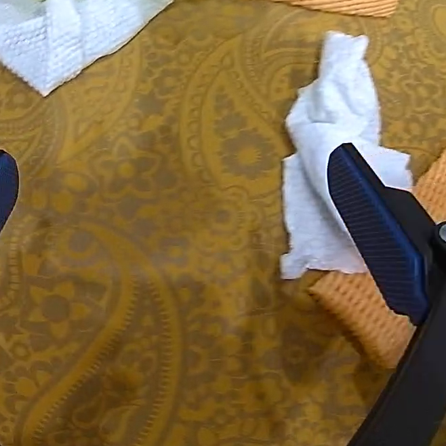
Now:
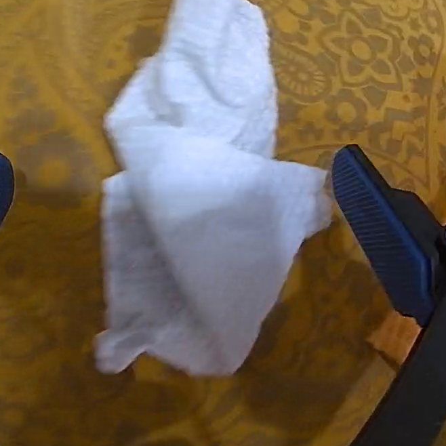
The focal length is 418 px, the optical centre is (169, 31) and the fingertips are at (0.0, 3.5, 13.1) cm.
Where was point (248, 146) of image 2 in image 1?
[367, 139]
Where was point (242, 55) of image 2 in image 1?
[362, 86]
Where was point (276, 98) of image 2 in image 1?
[379, 113]
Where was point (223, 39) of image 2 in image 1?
[356, 75]
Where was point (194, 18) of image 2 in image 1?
[340, 62]
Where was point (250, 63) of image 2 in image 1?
[365, 91]
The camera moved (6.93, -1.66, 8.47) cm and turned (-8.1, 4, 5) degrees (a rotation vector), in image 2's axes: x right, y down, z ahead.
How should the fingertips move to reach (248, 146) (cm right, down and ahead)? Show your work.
In image 1: (367, 139)
Lens distortion: too large to triangulate
Estimated depth ≈ 12.8 cm
Right of the camera ≈ 2.5 cm
Down from the camera ≈ 3.7 cm
Offset = (right, down, depth) - fingertips = (2.5, 3.7, 12.8) - (0.0, 3.5, 13.1) = (2.5, 0.2, -0.3) cm
Between the fingers? maybe
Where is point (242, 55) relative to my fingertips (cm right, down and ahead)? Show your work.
In image 1: (362, 86)
Lens distortion: too large to triangulate
Estimated depth ≈ 13.9 cm
Right of the camera = (x - centre x) * depth / focal length = (242 - 169) * 13.9 / 418 = 2.4 cm
Down from the camera = (y - centre y) * depth / focal length = (55 - 31) * 13.9 / 418 = 0.8 cm
Offset = (right, down, depth) - fingertips = (2.4, 0.8, 13.9) - (0.0, 3.5, 13.1) = (2.4, -2.7, 0.8) cm
Between the fingers? no
